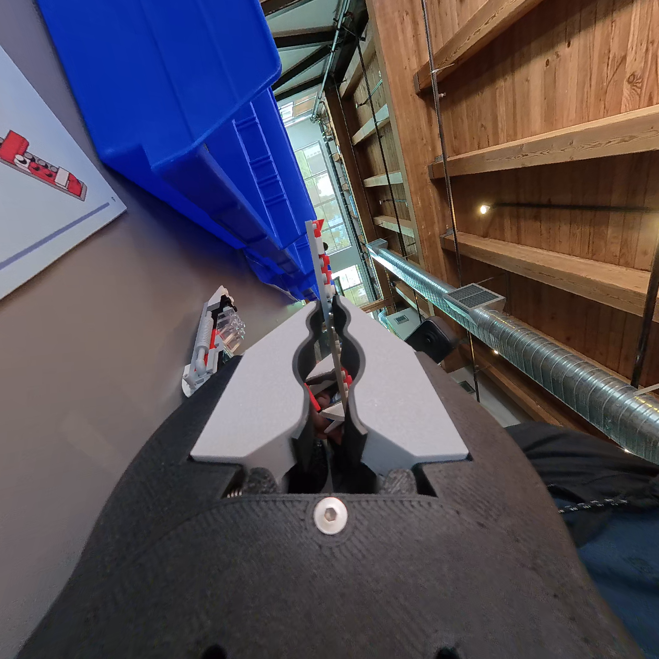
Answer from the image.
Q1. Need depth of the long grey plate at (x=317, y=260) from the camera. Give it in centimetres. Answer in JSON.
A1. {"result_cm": 13.6}

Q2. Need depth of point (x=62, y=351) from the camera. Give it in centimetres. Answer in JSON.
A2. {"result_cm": 8.9}

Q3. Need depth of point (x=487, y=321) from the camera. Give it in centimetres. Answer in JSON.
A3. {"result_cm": 336.0}

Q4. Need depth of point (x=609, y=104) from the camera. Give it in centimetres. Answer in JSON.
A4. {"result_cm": 218.9}

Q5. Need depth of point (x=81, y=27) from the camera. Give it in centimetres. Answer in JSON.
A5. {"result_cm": 13.5}

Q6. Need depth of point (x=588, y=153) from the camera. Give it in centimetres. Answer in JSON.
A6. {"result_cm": 216.2}

